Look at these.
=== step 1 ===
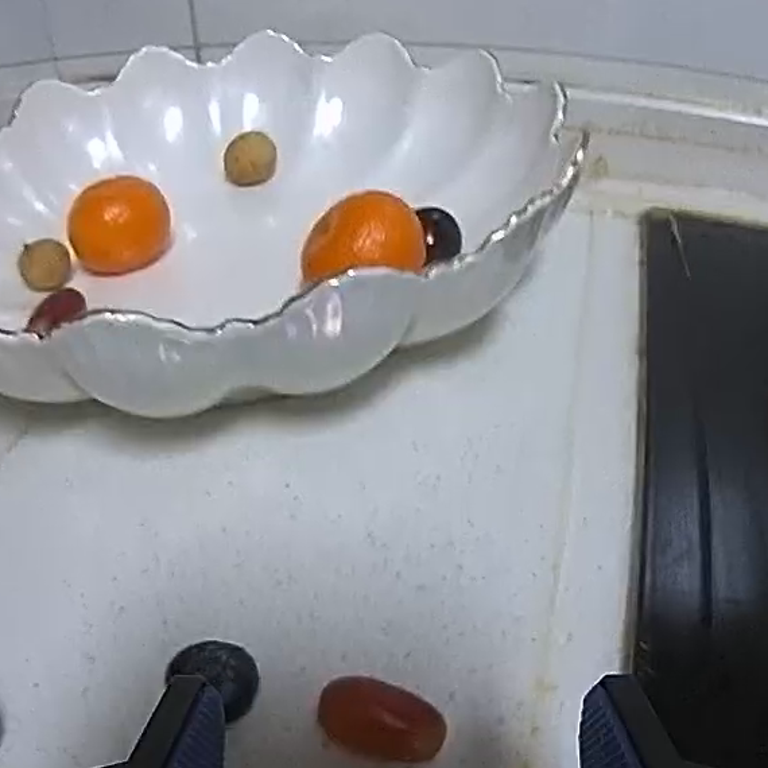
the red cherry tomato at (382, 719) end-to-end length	1.2 in
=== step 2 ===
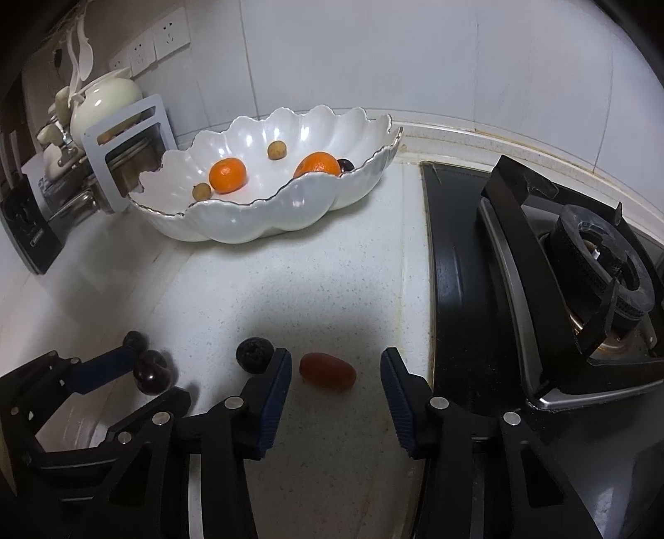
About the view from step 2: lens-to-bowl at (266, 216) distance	6.0 in
